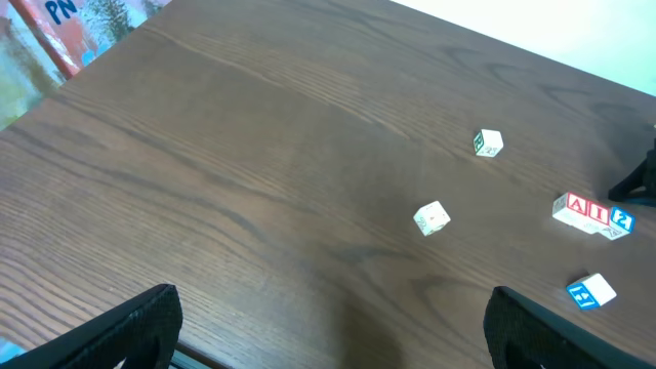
- With zero at the image's left edge, would a horizontal ruler reading at the white cube at 432,218 exceed one at the block at 590,291?
= no
- Which way should I slide the picture under the crop box to centre the white cube at 432,218, right or left?
= left
